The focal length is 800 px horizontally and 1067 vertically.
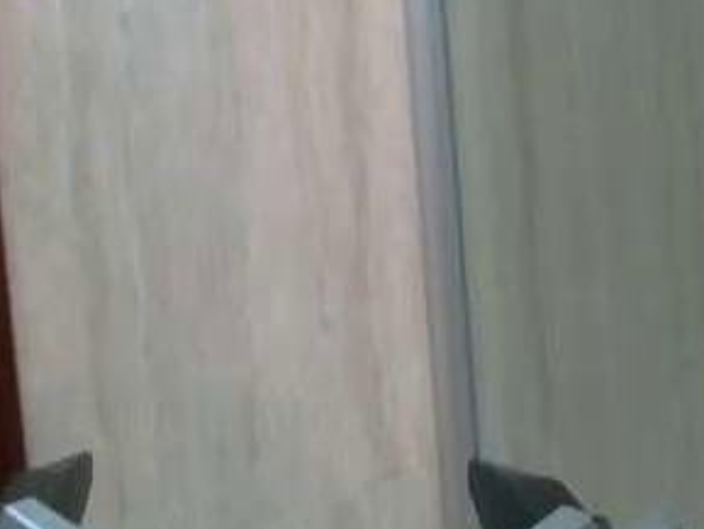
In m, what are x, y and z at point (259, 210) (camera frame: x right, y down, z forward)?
(-0.108, -0.046, 0.886)

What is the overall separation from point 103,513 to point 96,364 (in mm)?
118

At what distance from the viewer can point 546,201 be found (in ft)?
2.98

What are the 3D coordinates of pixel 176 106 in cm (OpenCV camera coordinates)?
(-19.2, -12.9, 83.7)

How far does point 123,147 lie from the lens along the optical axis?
2.662 ft

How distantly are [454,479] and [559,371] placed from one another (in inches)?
6.33

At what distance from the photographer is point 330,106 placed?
92.2 centimetres

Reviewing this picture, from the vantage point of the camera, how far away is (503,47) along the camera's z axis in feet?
3.06

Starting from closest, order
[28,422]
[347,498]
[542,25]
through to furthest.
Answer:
[28,422] < [542,25] < [347,498]

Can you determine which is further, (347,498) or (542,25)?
(347,498)

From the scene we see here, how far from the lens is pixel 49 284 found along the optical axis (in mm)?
783

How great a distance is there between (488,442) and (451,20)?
1.215 ft

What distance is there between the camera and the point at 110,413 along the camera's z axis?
820 millimetres

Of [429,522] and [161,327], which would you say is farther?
[429,522]

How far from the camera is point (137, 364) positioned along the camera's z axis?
2.724ft

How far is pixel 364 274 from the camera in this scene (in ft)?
3.12

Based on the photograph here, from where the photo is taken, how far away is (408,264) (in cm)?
97.8

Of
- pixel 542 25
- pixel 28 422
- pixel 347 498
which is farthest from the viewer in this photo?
pixel 347 498

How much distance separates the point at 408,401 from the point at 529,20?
358 mm

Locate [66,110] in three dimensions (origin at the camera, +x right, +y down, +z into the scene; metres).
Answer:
(-0.295, -0.119, 0.782)

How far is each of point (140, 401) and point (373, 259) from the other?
302 mm

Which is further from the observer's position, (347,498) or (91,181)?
(347,498)

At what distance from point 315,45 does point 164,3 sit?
0.591ft
